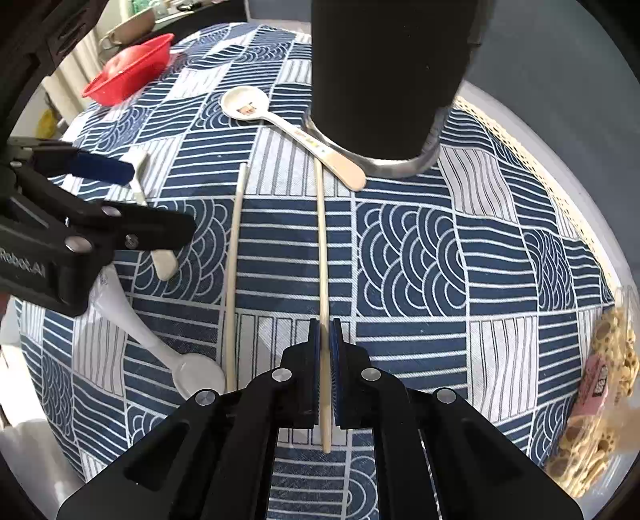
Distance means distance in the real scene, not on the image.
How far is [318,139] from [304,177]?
0.034 meters

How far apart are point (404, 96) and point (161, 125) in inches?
9.20

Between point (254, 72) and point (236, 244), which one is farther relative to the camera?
point (254, 72)

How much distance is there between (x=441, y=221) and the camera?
0.149 metres

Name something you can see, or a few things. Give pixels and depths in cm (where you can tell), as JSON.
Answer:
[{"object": "blue-and-white patterned cloth", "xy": [440, 248], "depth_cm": 14.3}, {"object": "black utensil holder", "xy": [388, 76], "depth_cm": 9.2}, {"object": "red basket", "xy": [127, 76]}]

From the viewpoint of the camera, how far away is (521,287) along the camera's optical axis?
0.134m

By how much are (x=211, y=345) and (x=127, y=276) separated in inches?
3.34

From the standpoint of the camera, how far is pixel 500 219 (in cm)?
15.1

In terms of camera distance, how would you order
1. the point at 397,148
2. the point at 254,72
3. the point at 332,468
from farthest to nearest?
the point at 254,72
the point at 397,148
the point at 332,468

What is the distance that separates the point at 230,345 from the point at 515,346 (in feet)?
0.599

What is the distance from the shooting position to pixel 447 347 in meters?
0.124

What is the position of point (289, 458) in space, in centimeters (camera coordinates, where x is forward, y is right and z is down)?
(10.4, -1.6, 10.5)

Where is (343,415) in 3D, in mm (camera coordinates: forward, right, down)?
(67, 8, 47)

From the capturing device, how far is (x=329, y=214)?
0.149 meters

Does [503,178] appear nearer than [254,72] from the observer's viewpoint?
Yes

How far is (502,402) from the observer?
0.110m

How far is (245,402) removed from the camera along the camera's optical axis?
0.065 meters

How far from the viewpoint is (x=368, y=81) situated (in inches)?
3.89
